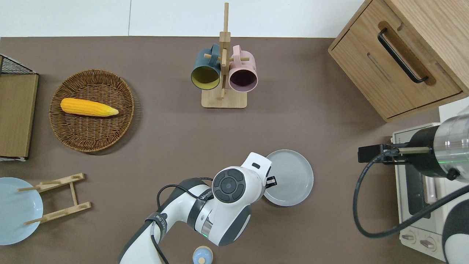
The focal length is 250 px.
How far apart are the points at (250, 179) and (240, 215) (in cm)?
7.9
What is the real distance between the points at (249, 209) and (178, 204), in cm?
15.5
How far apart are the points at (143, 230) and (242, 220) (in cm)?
19.8
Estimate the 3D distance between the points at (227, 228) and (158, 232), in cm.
13.8
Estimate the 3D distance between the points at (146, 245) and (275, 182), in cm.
41.0
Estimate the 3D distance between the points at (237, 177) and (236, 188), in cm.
2.2
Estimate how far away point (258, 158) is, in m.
0.658
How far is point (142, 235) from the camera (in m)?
0.470
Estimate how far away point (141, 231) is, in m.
0.479
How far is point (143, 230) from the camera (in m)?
0.481
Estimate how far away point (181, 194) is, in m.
0.566
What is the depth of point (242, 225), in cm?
54.0
